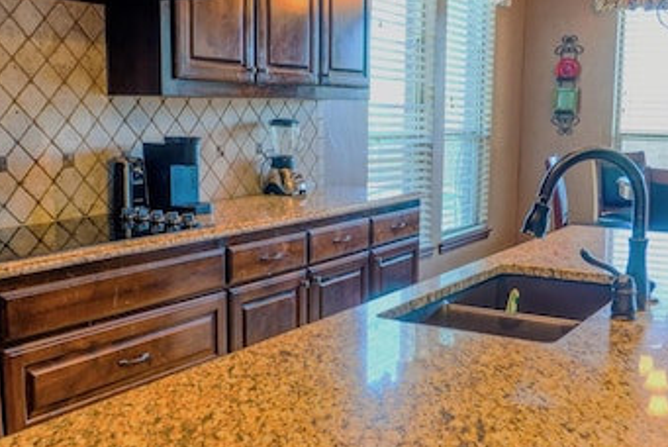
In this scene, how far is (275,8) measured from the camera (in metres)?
3.56

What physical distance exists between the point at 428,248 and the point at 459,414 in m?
4.37

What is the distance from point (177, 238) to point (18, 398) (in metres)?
0.72

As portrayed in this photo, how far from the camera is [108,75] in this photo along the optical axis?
3.33 m

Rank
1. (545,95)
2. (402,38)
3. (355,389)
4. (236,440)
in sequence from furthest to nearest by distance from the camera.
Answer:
(545,95), (402,38), (355,389), (236,440)

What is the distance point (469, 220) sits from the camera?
6229 millimetres

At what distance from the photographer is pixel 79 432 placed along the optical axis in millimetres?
1154

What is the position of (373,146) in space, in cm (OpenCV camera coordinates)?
(23, -45, 499)

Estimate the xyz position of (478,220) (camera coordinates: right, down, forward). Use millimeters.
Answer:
(1071, -21, 6327)

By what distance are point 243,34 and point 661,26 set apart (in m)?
3.97

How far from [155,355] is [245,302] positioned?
0.47 m

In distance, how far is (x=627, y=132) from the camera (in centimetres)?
643

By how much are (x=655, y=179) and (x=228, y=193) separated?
209cm

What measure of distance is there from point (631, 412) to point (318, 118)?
133 inches

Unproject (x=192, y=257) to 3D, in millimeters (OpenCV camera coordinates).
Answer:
(-472, 116, 2912)

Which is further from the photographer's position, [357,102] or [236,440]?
[357,102]

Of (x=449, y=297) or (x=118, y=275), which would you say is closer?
(x=449, y=297)

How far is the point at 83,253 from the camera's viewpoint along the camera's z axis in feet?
8.24

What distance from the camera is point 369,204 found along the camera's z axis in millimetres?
3845

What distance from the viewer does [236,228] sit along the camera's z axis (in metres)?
3.07

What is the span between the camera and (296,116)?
4318 mm

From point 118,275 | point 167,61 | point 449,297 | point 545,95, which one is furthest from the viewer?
point 545,95
